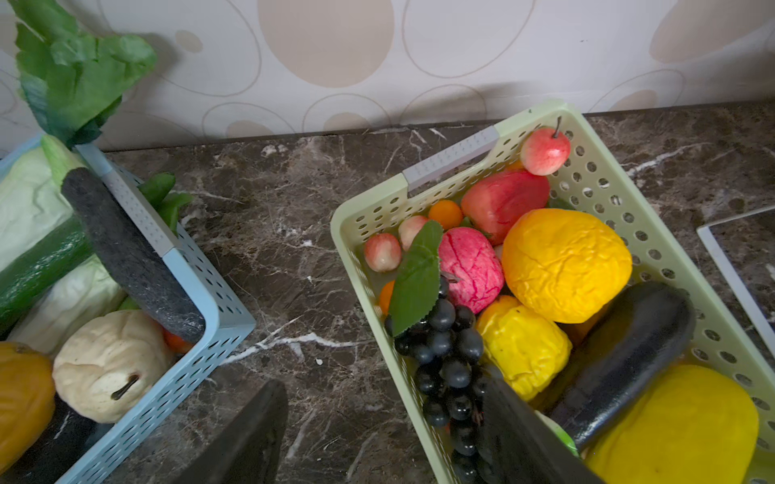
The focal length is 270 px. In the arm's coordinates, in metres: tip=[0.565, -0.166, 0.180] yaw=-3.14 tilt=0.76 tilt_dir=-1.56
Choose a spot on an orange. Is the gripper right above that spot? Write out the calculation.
Orange: at (445, 212)
Spot straight below the gripper: (383, 356)
Gap right in the image ≈ 0.058 m
Gap up in the image ≈ 0.118 m
Image right, in the arm's axes = (cos(yaw), sin(yaw)) = (cos(-3.14), sin(-3.14)) = (-1.000, -0.002)
Image up, in the arm's axes = (-sin(yaw), cos(yaw)) = (0.002, -1.000)
Move = gap right · image right + gap up · image up = 0.058 · (-1.000, -0.002) + 0.118 · (0.002, -1.000) = (-0.058, -0.118) m
Target = tip + move = (0.565, -0.166) + (-0.058, -0.118) = (0.507, -0.284) m
Length of the move = √((-0.058)² + (-0.118)²) = 0.131 m
Lined up (within 0.02 m)? 0.131 ≥ 0.02, so no
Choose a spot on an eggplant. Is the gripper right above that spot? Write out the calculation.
Eggplant: at (639, 338)
Spot straight below the gripper: (383, 356)
Gap right in the image ≈ 0.164 m
Gap up in the image ≈ 0.016 m
Image right, in the arm's axes = (cos(yaw), sin(yaw)) = (cos(-3.14), sin(-3.14)) = (-1.000, -0.002)
Image up, in the arm's axes = (-sin(yaw), cos(yaw)) = (0.002, -1.000)
Move = gap right · image right + gap up · image up = 0.164 · (-1.000, -0.002) + 0.016 · (0.002, -1.000) = (-0.164, -0.016) m
Target = tip + move = (0.565, -0.166) + (-0.164, -0.016) = (0.401, -0.182) m
Length of the move = √((-0.164)² + (-0.016)²) = 0.165 m
Lined up (within 0.02 m)? 0.165 ≥ 0.02, so no
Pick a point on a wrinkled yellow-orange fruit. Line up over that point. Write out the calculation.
Wrinkled yellow-orange fruit: at (566, 257)
Spot straight below the gripper: (383, 356)
Gap right in the image ≈ 0.112 m
Gap up in the image ≈ 0.060 m
Image right, in the arm's axes = (cos(yaw), sin(yaw)) = (cos(-3.14), sin(-3.14)) = (-1.000, -0.002)
Image up, in the arm's axes = (-sin(yaw), cos(yaw)) = (0.002, -1.000)
Move = gap right · image right + gap up · image up = 0.112 · (-1.000, -0.002) + 0.060 · (0.002, -1.000) = (-0.112, -0.060) m
Target = tip + move = (0.565, -0.166) + (-0.112, -0.060) = (0.453, -0.226) m
Length of the move = √((-0.112)² + (-0.060)²) = 0.127 m
Lined up to begin with (within 0.02 m)? 0.127 ≥ 0.02, so no
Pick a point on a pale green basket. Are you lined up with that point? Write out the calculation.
Pale green basket: at (593, 184)
Spot straight below the gripper: (383, 356)
Gap right in the image ≈ 0.170 m
Gap up in the image ≈ 0.126 m
Image right, in the arm's axes = (cos(yaw), sin(yaw)) = (cos(-3.14), sin(-3.14)) = (-1.000, -0.002)
Image up, in the arm's axes = (-sin(yaw), cos(yaw)) = (0.002, -1.000)
Move = gap right · image right + gap up · image up = 0.170 · (-1.000, -0.002) + 0.126 · (0.002, -1.000) = (-0.170, -0.126) m
Target = tip + move = (0.565, -0.166) + (-0.170, -0.126) = (0.395, -0.292) m
Length of the move = √((-0.170)² + (-0.126)²) = 0.212 m
Lined up (within 0.02 m)? 0.212 ≥ 0.02, so no
